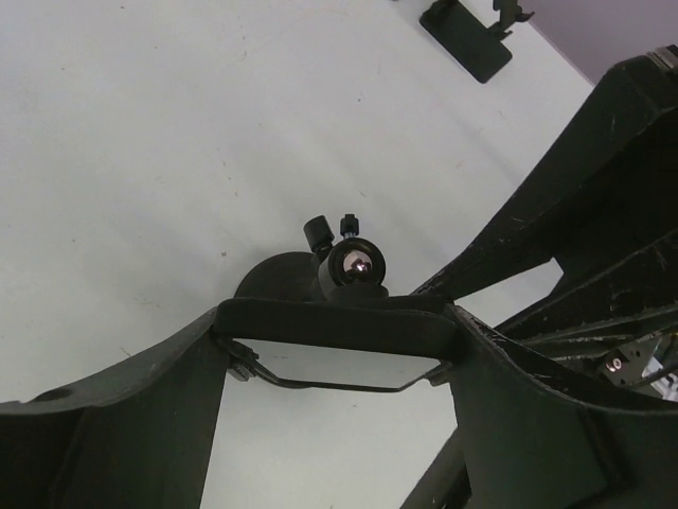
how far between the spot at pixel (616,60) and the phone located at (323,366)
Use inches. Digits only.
26.7

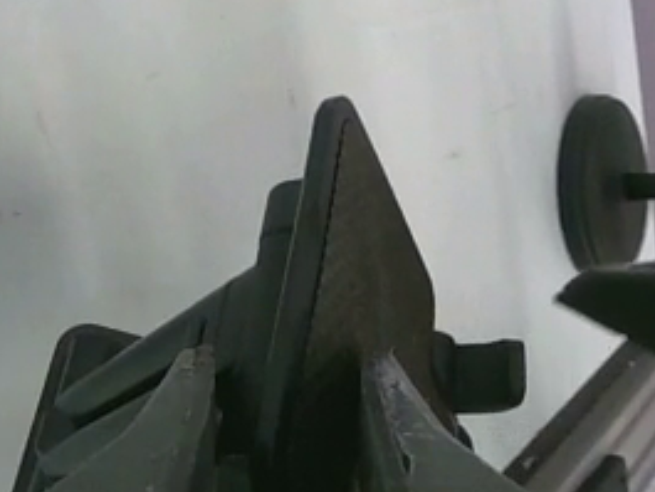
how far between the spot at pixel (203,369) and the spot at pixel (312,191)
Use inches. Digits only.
1.3

